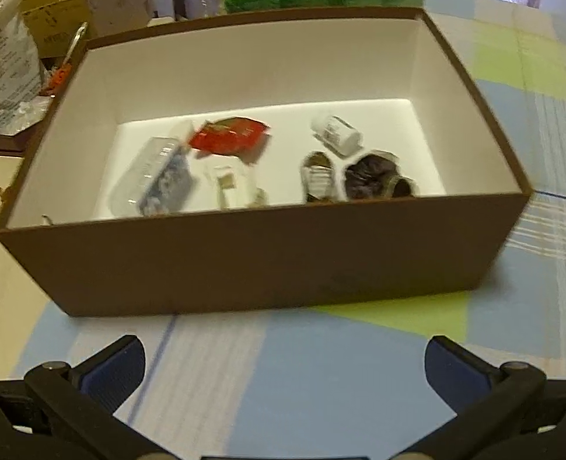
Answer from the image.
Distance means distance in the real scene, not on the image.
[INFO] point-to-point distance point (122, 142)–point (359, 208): 321 mm
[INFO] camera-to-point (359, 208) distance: 236 mm
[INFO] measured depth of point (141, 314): 326 mm
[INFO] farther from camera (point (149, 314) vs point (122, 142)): point (122, 142)
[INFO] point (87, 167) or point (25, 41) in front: point (87, 167)
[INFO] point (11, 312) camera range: 650 mm
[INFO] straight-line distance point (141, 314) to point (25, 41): 964 mm
